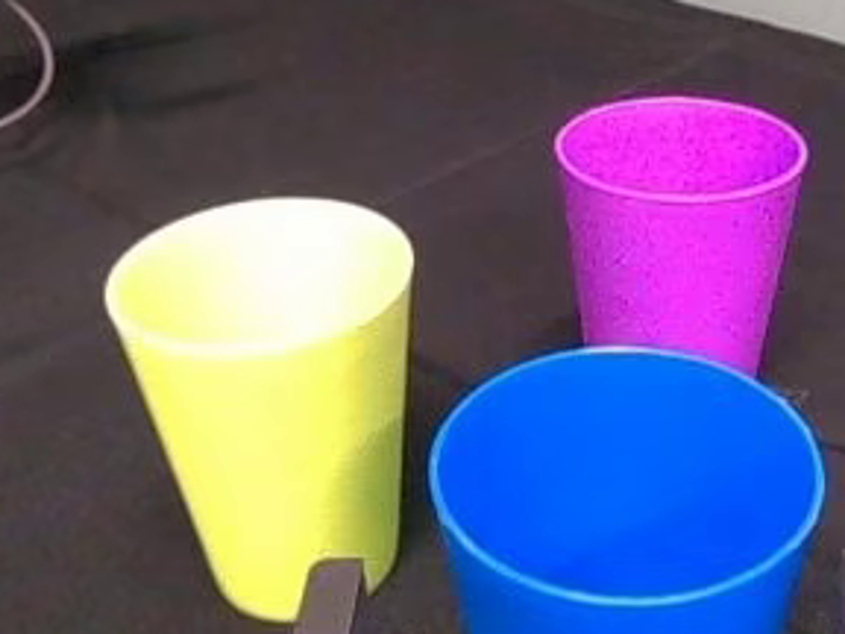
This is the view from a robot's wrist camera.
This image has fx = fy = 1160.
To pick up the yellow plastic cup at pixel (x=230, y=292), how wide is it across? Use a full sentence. The yellow plastic cup at pixel (x=230, y=292) has a width of 55mm.
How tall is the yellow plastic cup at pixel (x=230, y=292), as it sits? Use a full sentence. The yellow plastic cup at pixel (x=230, y=292) rises 82mm from the tabletop.
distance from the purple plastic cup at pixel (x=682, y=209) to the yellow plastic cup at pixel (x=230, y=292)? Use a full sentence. Taking depth into account, the purple plastic cup at pixel (x=682, y=209) and the yellow plastic cup at pixel (x=230, y=292) are 107mm apart.
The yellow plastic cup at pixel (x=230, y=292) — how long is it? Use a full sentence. Tip to tip, the yellow plastic cup at pixel (x=230, y=292) measures about 93mm.
